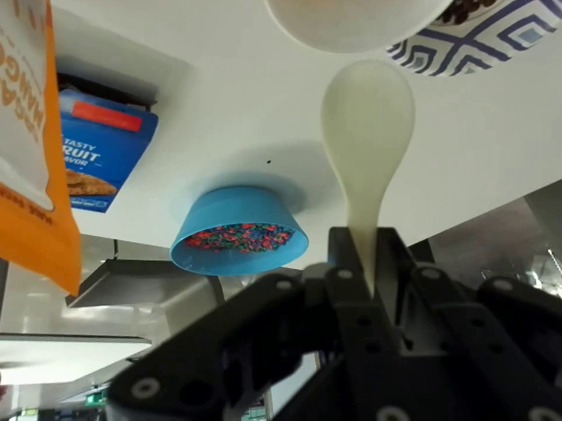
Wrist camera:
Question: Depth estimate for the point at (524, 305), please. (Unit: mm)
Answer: 111

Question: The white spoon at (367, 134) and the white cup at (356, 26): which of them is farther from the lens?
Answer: white cup

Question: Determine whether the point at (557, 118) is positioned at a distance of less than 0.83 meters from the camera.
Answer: yes

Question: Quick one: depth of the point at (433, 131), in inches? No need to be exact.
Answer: 19

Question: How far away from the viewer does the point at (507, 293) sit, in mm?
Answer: 116

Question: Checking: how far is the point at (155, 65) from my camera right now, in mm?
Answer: 348

